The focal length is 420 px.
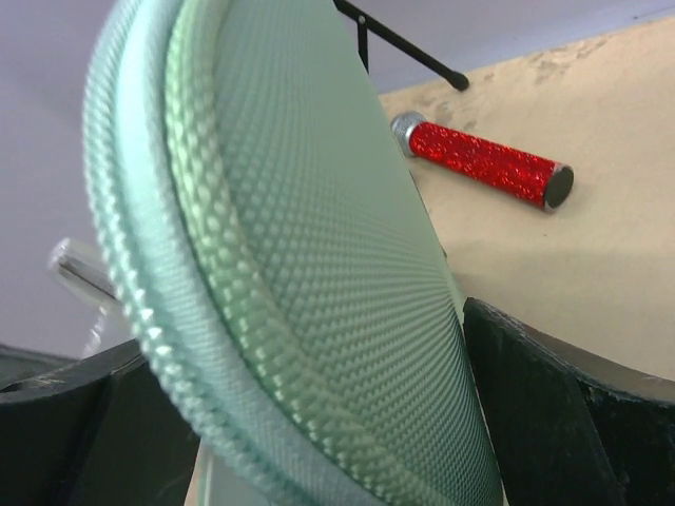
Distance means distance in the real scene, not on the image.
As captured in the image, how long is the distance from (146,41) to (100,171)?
21mm

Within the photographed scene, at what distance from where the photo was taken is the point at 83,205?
0.636m

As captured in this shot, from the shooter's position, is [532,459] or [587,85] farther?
[587,85]

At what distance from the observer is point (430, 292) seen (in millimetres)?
128

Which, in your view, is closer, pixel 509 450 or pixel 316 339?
pixel 316 339

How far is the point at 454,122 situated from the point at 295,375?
0.497 meters

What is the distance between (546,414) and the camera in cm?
8.8

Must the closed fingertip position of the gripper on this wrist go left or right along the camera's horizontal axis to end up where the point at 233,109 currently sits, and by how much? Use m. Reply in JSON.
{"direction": "left", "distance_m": 0.017}

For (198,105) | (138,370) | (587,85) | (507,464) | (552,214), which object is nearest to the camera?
(198,105)

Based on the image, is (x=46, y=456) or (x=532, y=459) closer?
(x=46, y=456)

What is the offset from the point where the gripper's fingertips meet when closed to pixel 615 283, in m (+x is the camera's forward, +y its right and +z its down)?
(0.148, 0.197, -0.001)

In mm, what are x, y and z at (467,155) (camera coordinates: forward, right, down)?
(407, 120, -102)

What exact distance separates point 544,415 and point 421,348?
0.030m

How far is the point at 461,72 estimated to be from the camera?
21.66 inches

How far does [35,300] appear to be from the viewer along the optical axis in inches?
23.56

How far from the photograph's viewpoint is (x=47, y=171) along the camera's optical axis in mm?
602

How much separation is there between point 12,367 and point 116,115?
0.290m

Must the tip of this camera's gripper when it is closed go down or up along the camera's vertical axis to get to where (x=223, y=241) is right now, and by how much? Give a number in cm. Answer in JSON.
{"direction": "up", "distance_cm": 2.0}

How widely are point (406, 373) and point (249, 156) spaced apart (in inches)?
2.20

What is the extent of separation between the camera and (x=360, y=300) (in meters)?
0.085

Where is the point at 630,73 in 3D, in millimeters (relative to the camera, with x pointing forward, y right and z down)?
(388, 269, -176)

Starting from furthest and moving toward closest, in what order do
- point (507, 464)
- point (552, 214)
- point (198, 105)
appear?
1. point (552, 214)
2. point (507, 464)
3. point (198, 105)

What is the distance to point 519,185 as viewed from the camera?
35.7 cm

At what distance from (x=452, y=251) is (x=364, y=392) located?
340 millimetres

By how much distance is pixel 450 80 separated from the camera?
1.684 ft

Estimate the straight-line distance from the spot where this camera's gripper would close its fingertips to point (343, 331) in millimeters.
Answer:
73

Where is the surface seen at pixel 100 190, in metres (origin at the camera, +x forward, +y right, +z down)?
(0.060, -0.036, -0.010)
